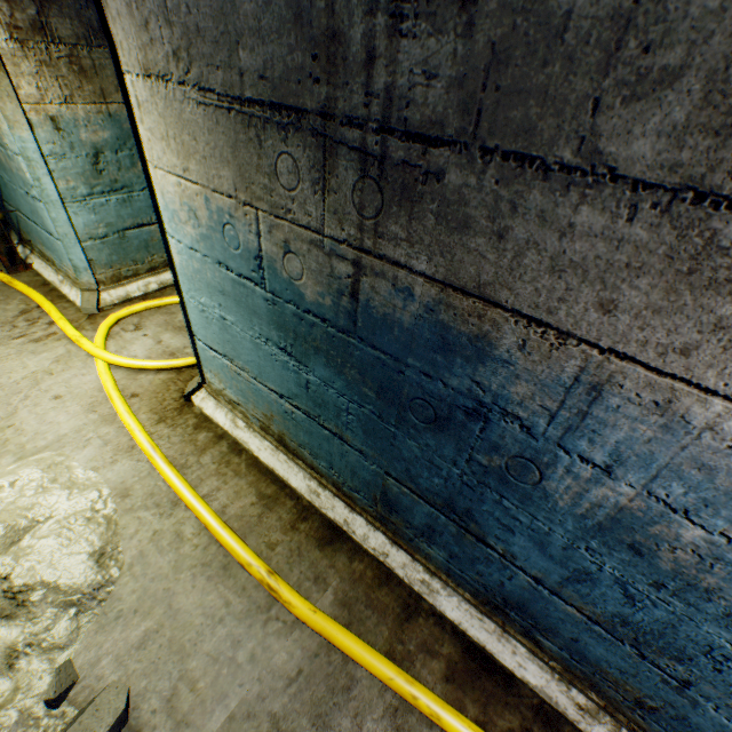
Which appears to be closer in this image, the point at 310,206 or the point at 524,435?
the point at 524,435

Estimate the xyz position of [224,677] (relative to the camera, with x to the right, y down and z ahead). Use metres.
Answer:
(-0.60, 1.33, 1.56)

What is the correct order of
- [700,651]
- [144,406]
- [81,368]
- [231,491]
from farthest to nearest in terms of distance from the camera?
1. [81,368]
2. [144,406]
3. [231,491]
4. [700,651]

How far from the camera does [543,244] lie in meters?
0.82

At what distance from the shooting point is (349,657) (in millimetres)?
1648

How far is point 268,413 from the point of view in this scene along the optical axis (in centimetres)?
218

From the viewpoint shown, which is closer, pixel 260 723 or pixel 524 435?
pixel 524 435

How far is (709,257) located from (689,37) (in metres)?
0.35

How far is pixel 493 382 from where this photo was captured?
1078mm

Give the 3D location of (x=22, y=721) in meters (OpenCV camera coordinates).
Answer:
(-1.30, 1.34, 1.38)

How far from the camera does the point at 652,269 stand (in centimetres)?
72

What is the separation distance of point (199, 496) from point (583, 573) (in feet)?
6.25

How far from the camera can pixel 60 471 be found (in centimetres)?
216

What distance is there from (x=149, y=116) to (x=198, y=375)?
1695 millimetres

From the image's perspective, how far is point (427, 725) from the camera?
4.92 ft

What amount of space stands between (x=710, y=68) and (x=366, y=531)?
2.04 meters

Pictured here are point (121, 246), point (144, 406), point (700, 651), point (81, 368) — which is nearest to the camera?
point (700, 651)

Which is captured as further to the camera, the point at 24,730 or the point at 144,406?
the point at 144,406

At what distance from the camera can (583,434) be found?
38.5 inches

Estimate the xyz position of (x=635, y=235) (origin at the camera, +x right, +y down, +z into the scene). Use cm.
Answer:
(52, -25, 71)

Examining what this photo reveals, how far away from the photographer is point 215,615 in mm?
1724

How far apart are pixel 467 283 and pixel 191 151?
1.24 meters

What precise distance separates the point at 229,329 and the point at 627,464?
5.93 ft
